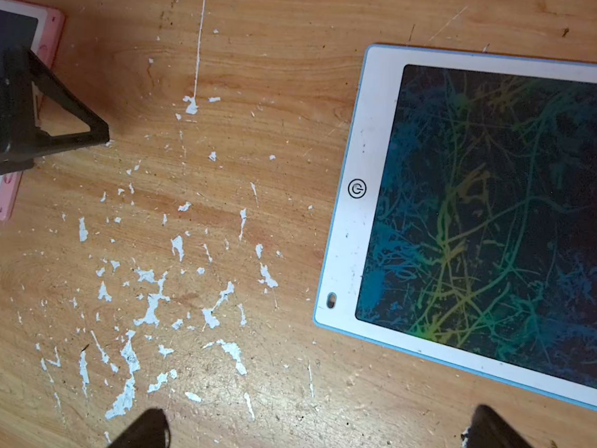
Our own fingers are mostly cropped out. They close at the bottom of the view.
The approach-axis offset between the TCP and the tablet at (x=577, y=235) is 12.6 centimetres.
Measured left/right from the fingertips, the tablet at (x=577, y=235) sits 15.4 centimetres to the right.
